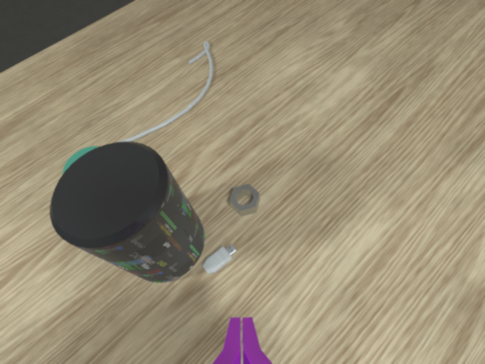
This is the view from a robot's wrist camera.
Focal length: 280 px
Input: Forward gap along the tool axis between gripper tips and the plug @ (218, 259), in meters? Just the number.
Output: 0.117
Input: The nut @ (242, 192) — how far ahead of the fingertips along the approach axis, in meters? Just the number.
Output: 0.149
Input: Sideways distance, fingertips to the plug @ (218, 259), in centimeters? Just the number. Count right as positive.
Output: -1.9
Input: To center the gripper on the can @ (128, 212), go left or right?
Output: left
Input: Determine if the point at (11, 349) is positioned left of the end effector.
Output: yep
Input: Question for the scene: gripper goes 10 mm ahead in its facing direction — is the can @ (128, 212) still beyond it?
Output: yep
